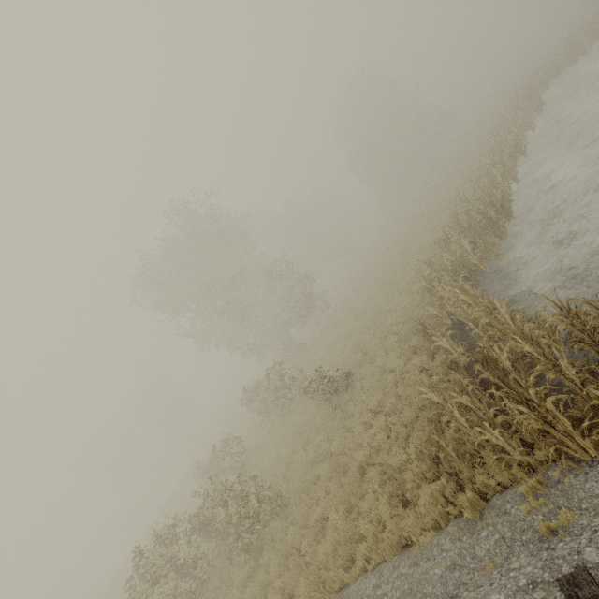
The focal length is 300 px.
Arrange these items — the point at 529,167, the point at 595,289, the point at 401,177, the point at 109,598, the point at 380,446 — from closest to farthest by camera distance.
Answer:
the point at 595,289 → the point at 380,446 → the point at 529,167 → the point at 109,598 → the point at 401,177

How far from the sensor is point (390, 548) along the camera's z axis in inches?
262

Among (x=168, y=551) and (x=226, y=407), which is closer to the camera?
(x=168, y=551)

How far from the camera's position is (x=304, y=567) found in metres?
8.20

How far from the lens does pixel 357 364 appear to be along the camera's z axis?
15.9 m

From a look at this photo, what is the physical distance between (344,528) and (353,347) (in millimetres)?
9472

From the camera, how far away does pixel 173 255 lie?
89.0 ft

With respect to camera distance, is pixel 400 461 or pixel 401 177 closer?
pixel 400 461

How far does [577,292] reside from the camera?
8.09 metres

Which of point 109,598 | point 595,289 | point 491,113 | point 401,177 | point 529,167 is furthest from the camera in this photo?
point 401,177

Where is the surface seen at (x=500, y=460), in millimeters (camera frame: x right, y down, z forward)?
(3990, 3209, 5953)

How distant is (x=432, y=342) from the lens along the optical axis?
1104 cm

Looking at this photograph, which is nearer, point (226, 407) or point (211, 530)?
point (211, 530)

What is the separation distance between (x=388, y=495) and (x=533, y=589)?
412cm

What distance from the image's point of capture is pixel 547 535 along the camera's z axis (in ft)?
14.4

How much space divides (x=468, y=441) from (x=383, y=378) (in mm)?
5648

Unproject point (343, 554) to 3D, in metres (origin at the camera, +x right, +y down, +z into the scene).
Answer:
(1.09, 6.36, 7.47)

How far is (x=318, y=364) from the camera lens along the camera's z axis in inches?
813
